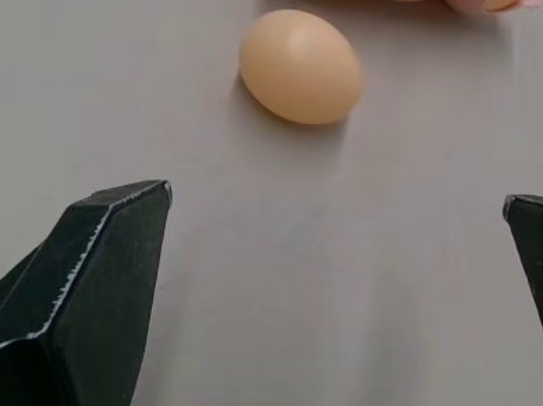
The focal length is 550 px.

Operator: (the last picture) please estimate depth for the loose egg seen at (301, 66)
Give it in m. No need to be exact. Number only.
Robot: 0.19
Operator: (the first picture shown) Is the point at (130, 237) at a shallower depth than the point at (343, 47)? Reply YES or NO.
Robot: YES
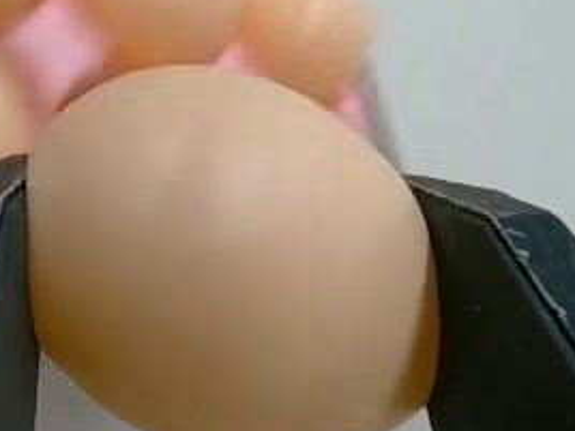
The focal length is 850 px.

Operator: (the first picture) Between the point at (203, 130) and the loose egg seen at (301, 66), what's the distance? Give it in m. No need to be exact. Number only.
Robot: 0.04
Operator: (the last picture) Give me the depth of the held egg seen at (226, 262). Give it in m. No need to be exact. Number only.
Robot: 0.08
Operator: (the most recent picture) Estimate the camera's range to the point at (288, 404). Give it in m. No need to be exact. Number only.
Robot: 0.08
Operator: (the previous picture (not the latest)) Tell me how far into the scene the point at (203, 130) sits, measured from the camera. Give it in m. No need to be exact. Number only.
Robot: 0.20
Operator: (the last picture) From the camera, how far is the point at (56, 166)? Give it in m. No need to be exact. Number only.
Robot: 0.09
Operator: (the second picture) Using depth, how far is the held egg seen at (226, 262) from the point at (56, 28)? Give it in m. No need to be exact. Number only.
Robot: 0.10
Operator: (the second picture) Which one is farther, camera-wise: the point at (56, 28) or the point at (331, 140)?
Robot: point at (56, 28)
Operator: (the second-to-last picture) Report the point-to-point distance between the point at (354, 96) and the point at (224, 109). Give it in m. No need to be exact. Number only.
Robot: 0.05
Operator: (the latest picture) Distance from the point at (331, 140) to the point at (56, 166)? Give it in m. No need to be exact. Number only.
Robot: 0.03
